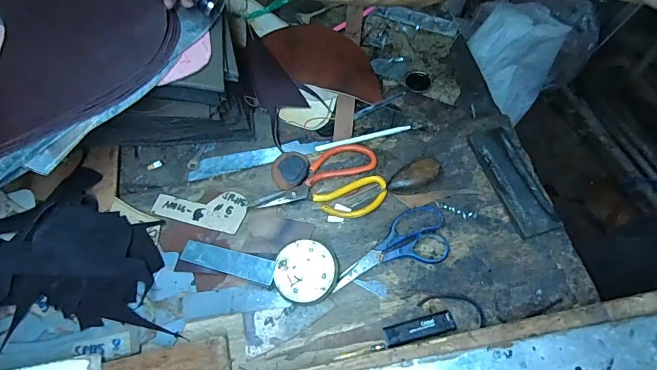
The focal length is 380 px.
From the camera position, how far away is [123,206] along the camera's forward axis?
1.680ft

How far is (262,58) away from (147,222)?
31.1cm

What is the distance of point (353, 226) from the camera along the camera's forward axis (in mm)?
490

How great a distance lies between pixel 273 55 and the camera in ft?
2.016

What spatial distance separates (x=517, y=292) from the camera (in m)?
0.440

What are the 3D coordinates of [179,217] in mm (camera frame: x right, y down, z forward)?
(-200, 44, 506)

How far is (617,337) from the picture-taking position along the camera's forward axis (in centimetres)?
38.4

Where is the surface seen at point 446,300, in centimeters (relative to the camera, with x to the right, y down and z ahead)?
(14.0, 13.7, 44.6)

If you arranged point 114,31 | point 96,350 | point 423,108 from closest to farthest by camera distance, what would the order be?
point 96,350 → point 114,31 → point 423,108

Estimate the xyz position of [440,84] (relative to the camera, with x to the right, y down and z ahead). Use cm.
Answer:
(17.4, -15.6, 58.6)

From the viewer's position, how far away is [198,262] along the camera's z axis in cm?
47.5

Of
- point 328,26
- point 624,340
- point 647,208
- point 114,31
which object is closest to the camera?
point 624,340

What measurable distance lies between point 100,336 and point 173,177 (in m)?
0.222

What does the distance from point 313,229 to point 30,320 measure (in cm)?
36.0

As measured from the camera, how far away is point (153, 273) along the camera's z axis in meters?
0.470

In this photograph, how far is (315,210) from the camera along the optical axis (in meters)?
0.502

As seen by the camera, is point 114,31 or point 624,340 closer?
point 624,340

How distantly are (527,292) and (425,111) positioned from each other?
0.284 metres

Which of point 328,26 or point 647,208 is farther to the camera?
point 647,208

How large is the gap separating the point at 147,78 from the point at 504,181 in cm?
46.3

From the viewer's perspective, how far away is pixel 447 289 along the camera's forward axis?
0.450 m

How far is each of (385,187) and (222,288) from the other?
24.5 cm

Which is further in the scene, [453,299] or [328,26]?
[328,26]
